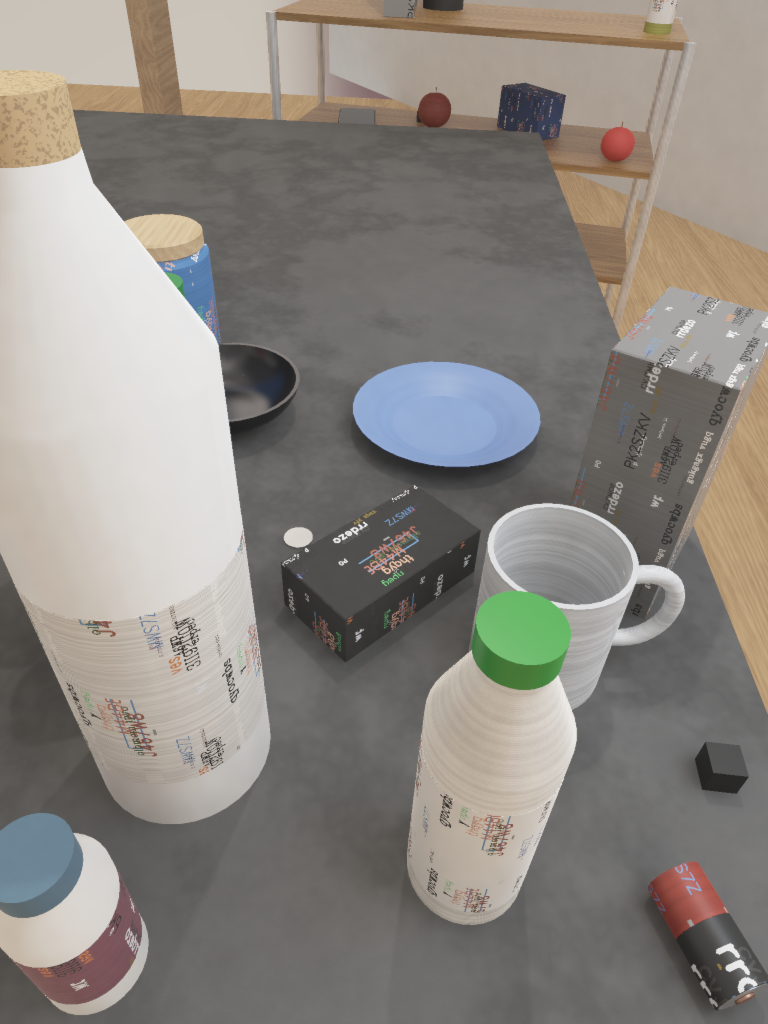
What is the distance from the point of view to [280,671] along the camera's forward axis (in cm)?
42.3

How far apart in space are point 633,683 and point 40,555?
334 millimetres

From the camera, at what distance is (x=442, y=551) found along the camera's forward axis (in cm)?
44.6

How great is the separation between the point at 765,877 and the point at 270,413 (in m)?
0.436

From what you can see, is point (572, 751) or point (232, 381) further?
point (232, 381)

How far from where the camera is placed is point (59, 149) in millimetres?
184

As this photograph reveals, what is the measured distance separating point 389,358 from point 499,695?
514 millimetres

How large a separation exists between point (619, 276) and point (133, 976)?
55.87 inches

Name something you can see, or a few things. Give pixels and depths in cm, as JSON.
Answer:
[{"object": "bottle", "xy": [491, 760], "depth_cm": 24.0}, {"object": "battery", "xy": [708, 936], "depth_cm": 30.1}]

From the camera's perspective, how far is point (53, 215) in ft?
0.619

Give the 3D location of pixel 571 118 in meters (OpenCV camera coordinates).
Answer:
(0.823, -1.727, 3.157)

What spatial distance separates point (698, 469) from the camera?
383 mm

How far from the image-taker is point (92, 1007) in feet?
0.953

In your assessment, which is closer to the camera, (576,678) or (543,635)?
(543,635)

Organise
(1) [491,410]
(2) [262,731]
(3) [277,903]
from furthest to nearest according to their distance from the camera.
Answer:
(1) [491,410], (2) [262,731], (3) [277,903]

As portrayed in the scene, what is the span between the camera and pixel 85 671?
0.273 meters

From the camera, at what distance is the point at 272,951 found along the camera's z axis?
31.4cm

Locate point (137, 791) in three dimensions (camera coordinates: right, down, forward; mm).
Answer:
(-115, 130, 334)
